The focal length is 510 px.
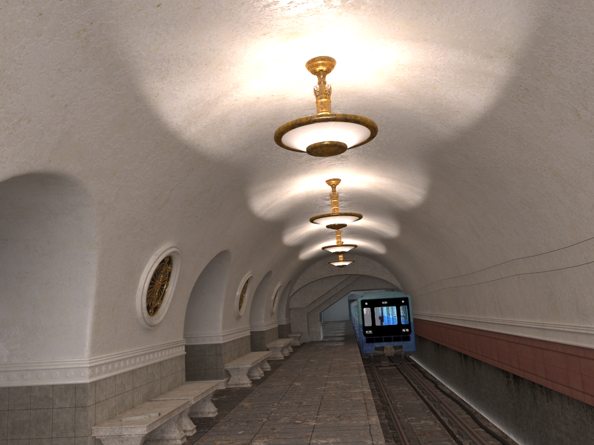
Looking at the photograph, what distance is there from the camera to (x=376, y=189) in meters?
10.4

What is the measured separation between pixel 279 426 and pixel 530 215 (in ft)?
14.6

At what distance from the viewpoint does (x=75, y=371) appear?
551 cm

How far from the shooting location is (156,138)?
516cm

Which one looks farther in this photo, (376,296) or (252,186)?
(376,296)

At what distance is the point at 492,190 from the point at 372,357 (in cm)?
1586

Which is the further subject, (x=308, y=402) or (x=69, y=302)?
(x=308, y=402)

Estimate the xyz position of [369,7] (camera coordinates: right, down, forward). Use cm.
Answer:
(58, -174, 416)

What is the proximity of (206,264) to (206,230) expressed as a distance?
1.13 metres

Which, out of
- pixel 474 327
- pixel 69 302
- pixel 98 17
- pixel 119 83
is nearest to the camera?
pixel 98 17

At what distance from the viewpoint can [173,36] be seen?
157 inches

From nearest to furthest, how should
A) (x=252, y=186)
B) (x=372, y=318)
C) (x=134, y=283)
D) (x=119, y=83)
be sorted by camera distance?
(x=119, y=83)
(x=134, y=283)
(x=252, y=186)
(x=372, y=318)

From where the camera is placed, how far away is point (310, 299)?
2469cm

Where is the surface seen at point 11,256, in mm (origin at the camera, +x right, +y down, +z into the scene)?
(-3037, 361, 5469)

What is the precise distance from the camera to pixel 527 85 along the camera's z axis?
448cm

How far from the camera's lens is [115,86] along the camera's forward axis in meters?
4.08

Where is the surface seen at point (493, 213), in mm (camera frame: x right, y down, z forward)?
(2903, -133, 7605)

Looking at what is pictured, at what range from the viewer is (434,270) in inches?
564

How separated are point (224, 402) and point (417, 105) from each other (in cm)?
649

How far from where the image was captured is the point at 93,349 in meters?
5.63

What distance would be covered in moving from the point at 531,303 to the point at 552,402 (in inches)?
57.4

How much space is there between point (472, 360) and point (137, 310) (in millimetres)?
8640

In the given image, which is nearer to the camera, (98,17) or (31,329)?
(98,17)
